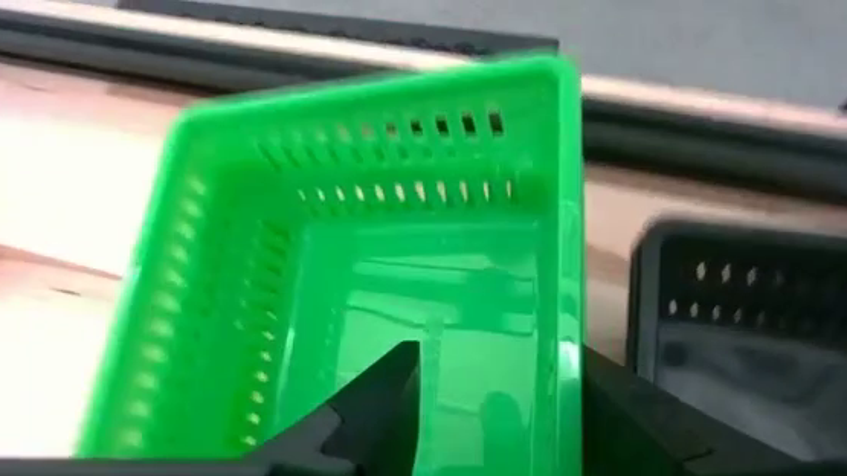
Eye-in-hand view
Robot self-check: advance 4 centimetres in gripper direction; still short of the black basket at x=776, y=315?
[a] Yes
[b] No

a

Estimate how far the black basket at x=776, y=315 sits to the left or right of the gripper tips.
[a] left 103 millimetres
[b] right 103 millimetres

b

